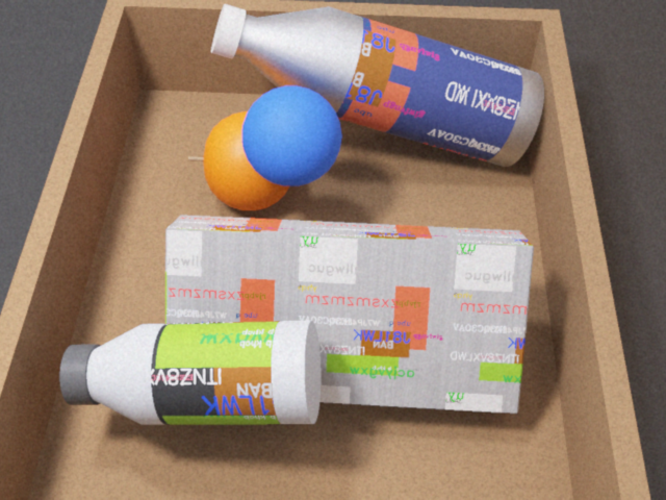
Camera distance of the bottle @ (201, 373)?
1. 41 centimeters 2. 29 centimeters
1. 41 centimeters
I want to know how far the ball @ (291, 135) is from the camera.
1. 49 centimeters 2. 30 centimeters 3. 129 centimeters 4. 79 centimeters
1. 49 centimeters
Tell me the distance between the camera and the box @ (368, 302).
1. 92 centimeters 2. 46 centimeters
2. 46 centimeters
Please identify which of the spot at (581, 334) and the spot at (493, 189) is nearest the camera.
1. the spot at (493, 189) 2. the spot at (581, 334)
2. the spot at (581, 334)
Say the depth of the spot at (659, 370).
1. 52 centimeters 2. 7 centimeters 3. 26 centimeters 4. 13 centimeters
1. 52 centimeters
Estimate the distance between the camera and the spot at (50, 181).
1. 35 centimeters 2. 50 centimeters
2. 50 centimeters
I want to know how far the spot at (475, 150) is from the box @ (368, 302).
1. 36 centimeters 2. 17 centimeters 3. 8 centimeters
2. 17 centimeters
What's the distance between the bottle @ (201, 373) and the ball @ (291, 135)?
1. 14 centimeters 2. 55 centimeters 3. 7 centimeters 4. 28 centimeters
1. 14 centimeters
